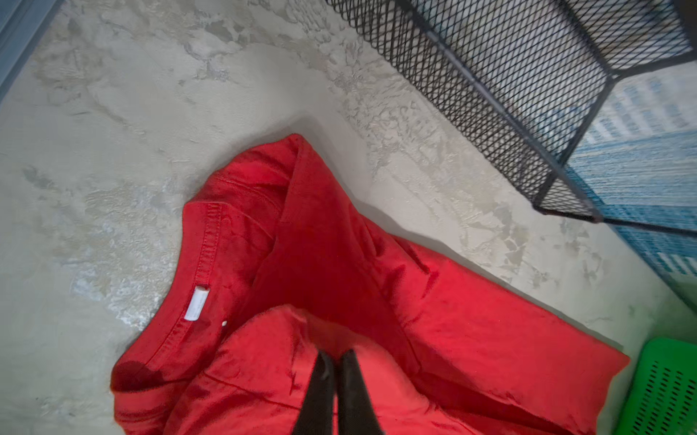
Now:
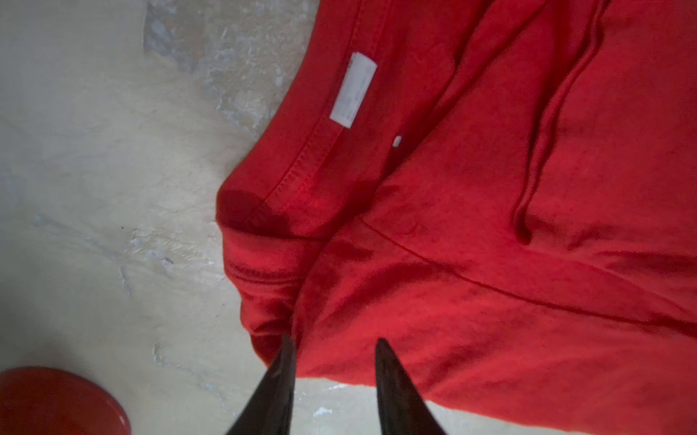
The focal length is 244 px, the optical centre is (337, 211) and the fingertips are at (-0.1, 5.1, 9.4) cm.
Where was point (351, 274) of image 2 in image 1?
[198, 407]
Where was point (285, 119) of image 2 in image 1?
[159, 319]
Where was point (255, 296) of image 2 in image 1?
[136, 430]
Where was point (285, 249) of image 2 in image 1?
[159, 392]
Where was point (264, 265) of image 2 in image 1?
[144, 407]
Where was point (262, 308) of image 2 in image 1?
out of view
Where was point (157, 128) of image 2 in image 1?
[74, 333]
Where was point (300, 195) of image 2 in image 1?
[169, 358]
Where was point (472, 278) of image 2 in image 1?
[276, 401]
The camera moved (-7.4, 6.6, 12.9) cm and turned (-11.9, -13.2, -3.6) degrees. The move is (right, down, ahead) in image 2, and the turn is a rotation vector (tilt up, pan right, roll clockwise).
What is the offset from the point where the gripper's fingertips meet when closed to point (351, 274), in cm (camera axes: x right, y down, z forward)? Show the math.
Match in image 1: (198, 407)
Lens distortion: small
With the camera's turn undone = (198, 407) rotated by (11.9, 13.2, 3.6) degrees = (268, 316)
Shift in x = 268 − 351 = -83 px
Pixels from centre = 268 − 337 = -69 px
Depth = (focal length × move right − pixels from centre × move ahead) / shift = (244 × (-7.4) − (-69) × 12.9) / (-83) = (-1805.6 − (-890.1)) / (-83) = -915.5 / (-83) = 11.0 cm
Right of the camera ≈ 0.7 cm
Down from the camera ≈ 2.7 cm
From the fingertips = (right, down, depth) − fingertips = (0.7, 2.7, 11.0) − (-0.1, 5.1, 9.4) = (0.8, -2.4, 1.6) cm
Between the fingers? no
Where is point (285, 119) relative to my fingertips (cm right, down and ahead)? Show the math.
Match in image 1: (159, 319)
Lens distortion: small, but non-square pixels can throw off triangulation
Estimated depth ≈ 10.6 cm
Right of the camera ≈ -2.2 cm
Down from the camera ≈ -3.7 cm
From the fingertips = (right, down, depth) − fingertips = (-2.2, -3.7, 10.6) − (-0.1, 5.1, 9.4) = (-2.1, -8.8, 1.2) cm
Between the fingers? no
